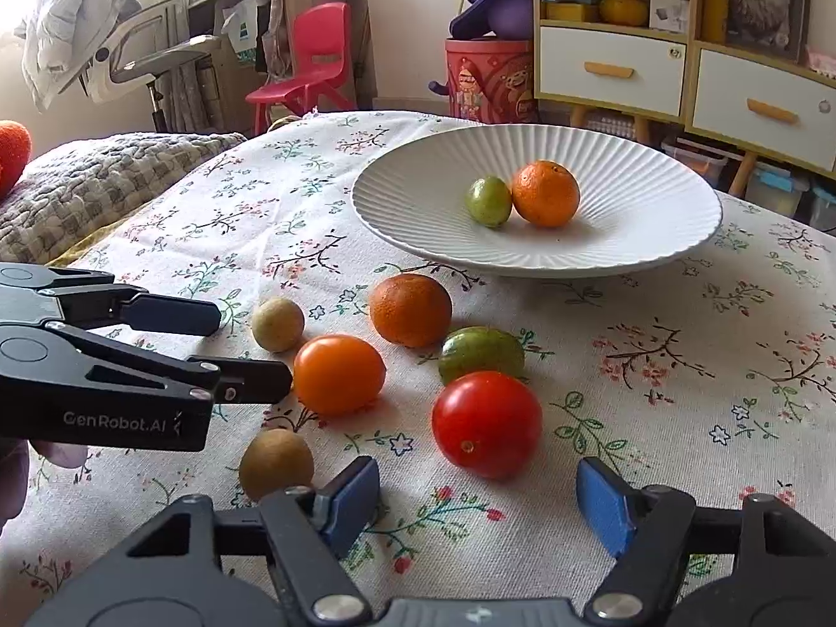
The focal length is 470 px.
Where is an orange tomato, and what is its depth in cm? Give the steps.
Location: (337, 371)
Edges: (339, 334), (339, 414)
Size in pixels = 414 − 334 = 80 px
True size ≈ 3.2 cm
Distance from the camera = focal length × true size ÷ size in pixels = 470 × 3.2 ÷ 80 = 18.8 cm
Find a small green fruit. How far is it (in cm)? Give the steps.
Location: (489, 201)
Edges: (468, 209), (510, 195)
Size in pixels = √((510 − 468)² + (209 − 195)²) = 44 px
True size ≈ 2.7 cm
Distance from the camera = focal length × true size ÷ size in pixels = 470 × 2.7 ÷ 44 = 28.8 cm
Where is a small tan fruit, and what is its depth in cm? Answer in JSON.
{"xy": [277, 460], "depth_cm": 14.3}
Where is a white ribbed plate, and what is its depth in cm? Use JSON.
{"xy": [648, 210], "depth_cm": 26.6}
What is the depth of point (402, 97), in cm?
158.9
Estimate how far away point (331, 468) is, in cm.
16.8
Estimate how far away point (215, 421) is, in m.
0.184
